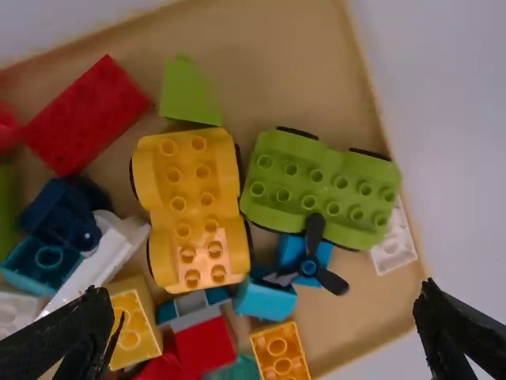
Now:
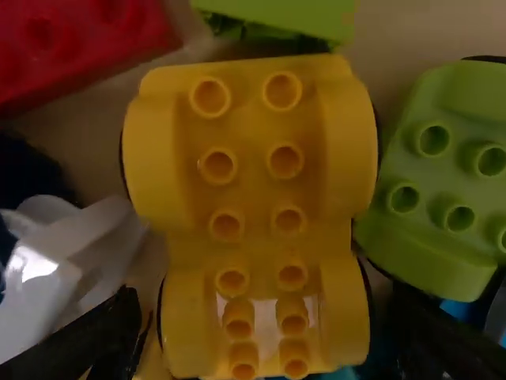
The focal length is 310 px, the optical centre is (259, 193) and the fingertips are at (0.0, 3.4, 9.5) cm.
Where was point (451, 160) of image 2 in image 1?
[274, 170]
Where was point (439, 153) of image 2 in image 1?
[269, 167]
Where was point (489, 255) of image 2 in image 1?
[300, 210]
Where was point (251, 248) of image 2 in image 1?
[190, 215]
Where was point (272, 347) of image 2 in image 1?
[206, 269]
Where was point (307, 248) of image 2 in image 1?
[219, 214]
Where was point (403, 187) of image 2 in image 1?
[256, 183]
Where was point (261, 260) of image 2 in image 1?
[199, 221]
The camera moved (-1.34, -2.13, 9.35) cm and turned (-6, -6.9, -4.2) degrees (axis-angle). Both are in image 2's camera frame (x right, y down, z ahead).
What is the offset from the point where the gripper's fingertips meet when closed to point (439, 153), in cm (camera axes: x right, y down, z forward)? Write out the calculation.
Match in image 1: (269, 167)
Lens distortion: small
Corrected for the turn = (269, 167) rotated by (6, 6.9, 4.2) degrees = (310, 136)
Disparity in x = 310 - 439 = -129 px
Pixels from centre = 310 - 259 = 51 px
Depth = (focal length * move right - pixels from centre * move ahead) / disparity = (310 * (-1.34) - 51 * 9.35) / (-129) = (-415.4 - 476.85) / (-129) = -892.25 / (-129) = 6.9 cm
Right of the camera = (x - centre x) * depth / focal length = (439 - 259) * 6.9 / 310 = 4.0 cm
Down from the camera = (y - centre y) * depth / focal length = (153 - 193) * 6.9 / 310 = -0.9 cm
Offset = (right, down, depth) - fingertips = (4.0, -0.9, 6.9) - (0.0, 3.4, 9.5) = (4.0, -4.3, -2.6) cm
Between the fingers? no
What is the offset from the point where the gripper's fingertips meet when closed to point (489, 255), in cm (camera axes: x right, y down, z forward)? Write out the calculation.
Match in image 1: (300, 210)
Lens distortion: small
Corrected for the turn = (300, 210) rotated by (6, 6.9, 4.2) degrees = (339, 182)
Disparity in x = 339 - 489 = -150 px
Pixels from centre = 339 - 259 = 80 px
Depth = (focal length * move right - pixels from centre * move ahead) / disparity = (310 * (-1.34) - 80 * 9.35) / (-150) = (-415.4 - 748) / (-150) = -1163.4 / (-150) = 7.8 cm
Right of the camera = (x - centre x) * depth / focal length = (489 - 259) * 7.8 / 310 = 5.8 cm
Down from the camera = (y - centre y) * depth / focal length = (255 - 193) * 7.8 / 310 = 1.6 cm
Offset = (right, down, depth) - fingertips = (5.8, 1.6, 7.8) - (0.0, 3.4, 9.5) = (5.8, -1.8, -1.7) cm
Between the fingers? no
